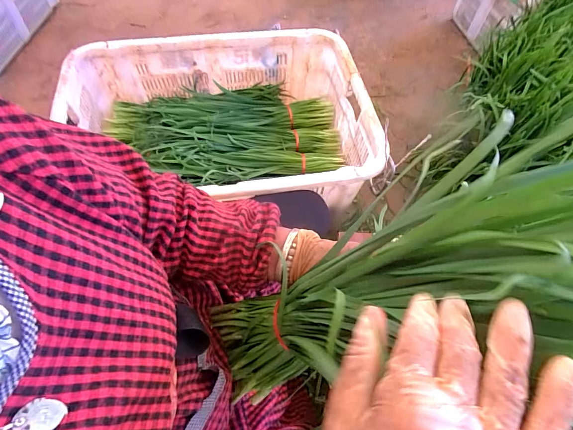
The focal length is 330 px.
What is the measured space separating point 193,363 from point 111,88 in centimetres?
83.9

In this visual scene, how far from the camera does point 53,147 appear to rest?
232mm

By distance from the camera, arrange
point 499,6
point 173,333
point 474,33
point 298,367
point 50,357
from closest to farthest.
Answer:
1. point 50,357
2. point 173,333
3. point 298,367
4. point 499,6
5. point 474,33

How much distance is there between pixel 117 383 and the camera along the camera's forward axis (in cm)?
22.2

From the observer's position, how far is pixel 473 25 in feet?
4.662

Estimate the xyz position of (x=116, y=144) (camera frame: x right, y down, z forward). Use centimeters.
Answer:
(-17.6, -7.3, 33.8)

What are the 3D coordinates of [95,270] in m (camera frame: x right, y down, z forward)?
(-0.135, 0.039, 0.231)

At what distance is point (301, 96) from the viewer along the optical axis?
1.030 metres

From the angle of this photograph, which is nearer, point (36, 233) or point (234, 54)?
point (36, 233)

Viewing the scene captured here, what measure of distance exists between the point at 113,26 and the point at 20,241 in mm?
1755

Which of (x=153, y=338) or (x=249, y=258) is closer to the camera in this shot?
(x=153, y=338)

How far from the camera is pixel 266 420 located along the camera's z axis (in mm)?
467

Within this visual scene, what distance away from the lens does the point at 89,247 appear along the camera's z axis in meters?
0.234

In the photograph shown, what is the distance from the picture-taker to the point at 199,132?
2.632 ft

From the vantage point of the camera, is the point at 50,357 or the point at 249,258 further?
the point at 249,258

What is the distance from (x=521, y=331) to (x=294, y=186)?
0.482 meters

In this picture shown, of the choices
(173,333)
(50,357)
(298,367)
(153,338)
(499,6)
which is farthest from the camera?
(499,6)

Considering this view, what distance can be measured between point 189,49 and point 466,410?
92.9 centimetres

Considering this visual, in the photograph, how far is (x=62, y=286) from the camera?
211 millimetres

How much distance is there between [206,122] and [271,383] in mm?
640

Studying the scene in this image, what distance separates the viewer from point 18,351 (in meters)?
0.177

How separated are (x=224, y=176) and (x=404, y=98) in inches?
38.39

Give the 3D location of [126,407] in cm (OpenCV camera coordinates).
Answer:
(-10.9, 13.1, 22.3)
